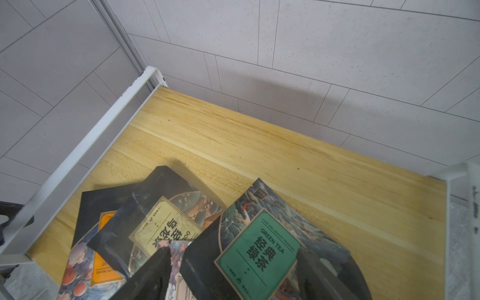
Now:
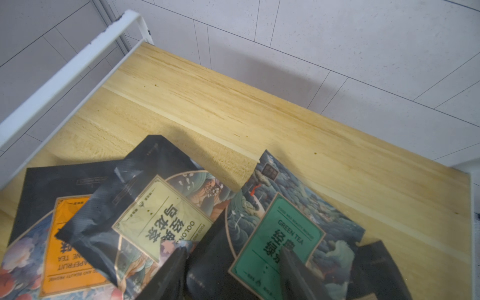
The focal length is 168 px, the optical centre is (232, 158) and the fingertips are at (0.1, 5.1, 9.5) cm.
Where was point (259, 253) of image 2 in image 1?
[242, 254]
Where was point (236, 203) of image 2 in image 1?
[229, 213]
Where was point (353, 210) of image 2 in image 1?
[331, 217]
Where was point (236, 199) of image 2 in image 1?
[230, 210]
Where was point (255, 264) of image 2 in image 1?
[237, 262]
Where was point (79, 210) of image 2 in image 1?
[105, 225]
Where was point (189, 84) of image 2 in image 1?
[195, 117]
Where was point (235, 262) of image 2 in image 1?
[221, 255]
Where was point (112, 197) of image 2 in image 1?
[129, 214]
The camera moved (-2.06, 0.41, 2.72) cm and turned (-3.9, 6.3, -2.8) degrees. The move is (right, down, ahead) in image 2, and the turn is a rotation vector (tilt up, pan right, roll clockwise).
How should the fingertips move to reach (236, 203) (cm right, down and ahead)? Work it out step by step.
In image 1: (229, 213)
Lens distortion: small
Without the rotation = (229, 213) rotated by (3.9, -6.3, 2.8) degrees = (208, 200)
Shift in x = 208 − 236 = -28 px
Pixels from centre = 208 − 232 = -24 px
Depth = (focal length × move right − pixels from centre × move ahead) ÷ shift = (168 × (-2.06) − (-24) × 2.72) ÷ (-28) = (-346.08 − (-65.28)) ÷ (-28) = -280.8 ÷ (-28) = 10.0 cm
Right of the camera ≈ 0.2 cm
Down from the camera ≈ 2.5 cm
Offset = (right, down, depth) − fingertips = (0.2, 2.5, 10.0) − (0.1, 5.1, 9.5) = (0.1, -2.6, 0.5) cm
Would the fingertips close on that exact spot? no
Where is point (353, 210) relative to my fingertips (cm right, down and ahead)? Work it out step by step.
In image 1: (331, 217)
Lens distortion: small
Without the rotation = (331, 217) rotated by (3.9, -6.3, 2.8) degrees = (303, 206)
Shift in x = 303 − 353 = -50 px
Pixels from centre = 303 − 232 = 71 px
Depth = (focal length × move right − pixels from centre × move ahead) ÷ shift = (168 × (-2.06) − 71 × 2.72) ÷ (-50) = (-346.08 − 193.12) ÷ (-50) = -539.2 ÷ (-50) = 10.8 cm
Right of the camera ≈ 7.8 cm
Down from the camera ≈ 3.1 cm
Offset = (right, down, depth) − fingertips = (7.8, 3.1, 10.8) − (0.1, 5.1, 9.5) = (7.7, -2.0, 1.3) cm
Would the fingertips close on that exact spot? no
